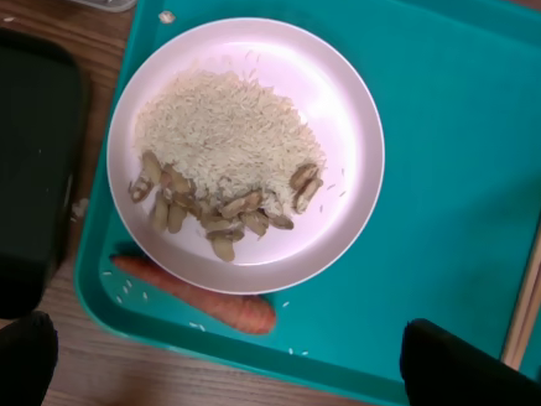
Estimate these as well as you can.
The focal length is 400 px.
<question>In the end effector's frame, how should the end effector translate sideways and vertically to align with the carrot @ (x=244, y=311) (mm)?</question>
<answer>11 mm to the right / 133 mm down</answer>
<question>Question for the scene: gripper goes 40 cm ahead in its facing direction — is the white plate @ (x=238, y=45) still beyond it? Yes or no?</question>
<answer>no</answer>
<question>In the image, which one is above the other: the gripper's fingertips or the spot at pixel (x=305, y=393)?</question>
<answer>the gripper's fingertips</answer>
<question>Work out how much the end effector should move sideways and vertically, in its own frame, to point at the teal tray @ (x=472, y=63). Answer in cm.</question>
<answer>16.9 cm to the right / 3.1 cm up</answer>
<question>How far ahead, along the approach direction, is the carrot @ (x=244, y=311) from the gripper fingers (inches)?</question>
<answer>6.1 in</answer>
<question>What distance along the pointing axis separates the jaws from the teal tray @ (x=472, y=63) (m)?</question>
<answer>0.220 m</answer>
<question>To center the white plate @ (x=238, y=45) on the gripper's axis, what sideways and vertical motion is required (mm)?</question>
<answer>6 mm to the right / 43 mm up</answer>
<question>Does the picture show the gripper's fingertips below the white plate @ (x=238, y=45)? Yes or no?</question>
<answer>yes</answer>
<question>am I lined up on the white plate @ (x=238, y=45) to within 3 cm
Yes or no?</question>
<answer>no</answer>
